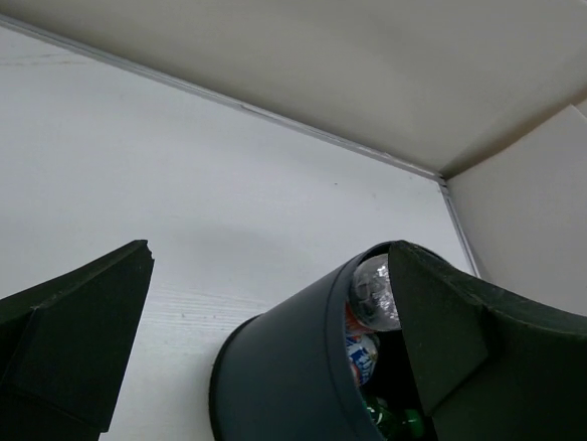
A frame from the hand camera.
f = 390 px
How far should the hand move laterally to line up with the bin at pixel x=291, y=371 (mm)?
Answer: 13 millimetres right
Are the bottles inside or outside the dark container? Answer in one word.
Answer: Inside
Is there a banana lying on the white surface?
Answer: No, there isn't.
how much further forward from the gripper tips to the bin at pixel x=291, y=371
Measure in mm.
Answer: 26 millimetres
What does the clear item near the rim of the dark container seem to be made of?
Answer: It seems to be made of transparent plastic.
